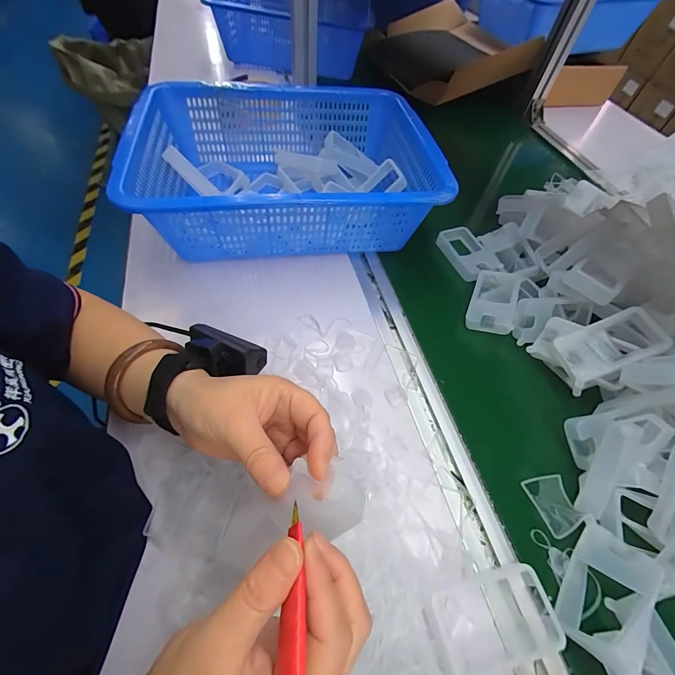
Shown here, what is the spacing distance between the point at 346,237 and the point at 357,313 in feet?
0.348

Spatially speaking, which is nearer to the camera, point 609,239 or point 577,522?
point 577,522

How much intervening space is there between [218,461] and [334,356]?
0.161m

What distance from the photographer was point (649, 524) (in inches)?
11.71

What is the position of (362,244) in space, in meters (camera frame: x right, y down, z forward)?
(0.036, -0.130, 0.463)

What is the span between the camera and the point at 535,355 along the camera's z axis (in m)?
0.396

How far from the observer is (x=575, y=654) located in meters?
0.263

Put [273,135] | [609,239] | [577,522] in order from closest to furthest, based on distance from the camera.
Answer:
[577,522] < [609,239] < [273,135]

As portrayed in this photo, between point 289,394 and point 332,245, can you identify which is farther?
point 332,245

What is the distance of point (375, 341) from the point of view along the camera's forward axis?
0.400m

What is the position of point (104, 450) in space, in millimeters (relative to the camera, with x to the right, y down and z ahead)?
(-171, 83, 242)

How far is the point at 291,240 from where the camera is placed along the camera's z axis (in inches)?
16.86

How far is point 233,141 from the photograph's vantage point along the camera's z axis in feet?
1.830

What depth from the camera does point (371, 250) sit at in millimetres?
479

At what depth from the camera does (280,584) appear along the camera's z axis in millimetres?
145

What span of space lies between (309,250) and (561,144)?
2.481 ft

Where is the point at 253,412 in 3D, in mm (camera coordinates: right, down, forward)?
(-52, 47, 207)

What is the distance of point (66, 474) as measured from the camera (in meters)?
0.211

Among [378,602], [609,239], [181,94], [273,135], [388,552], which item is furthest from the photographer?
[273,135]

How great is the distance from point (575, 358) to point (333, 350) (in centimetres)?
26.6

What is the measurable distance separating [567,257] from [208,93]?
57.6 centimetres

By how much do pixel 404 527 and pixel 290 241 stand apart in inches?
13.58

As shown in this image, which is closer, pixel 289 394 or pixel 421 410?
pixel 289 394
